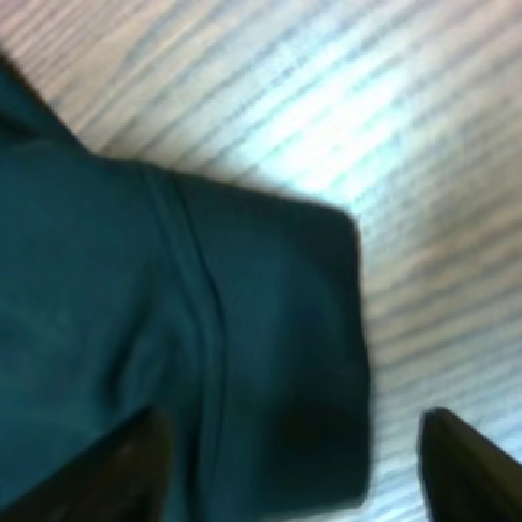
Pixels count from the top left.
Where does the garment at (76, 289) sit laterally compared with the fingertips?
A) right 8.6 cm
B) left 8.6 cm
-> B
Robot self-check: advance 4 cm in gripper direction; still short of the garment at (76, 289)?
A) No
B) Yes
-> B
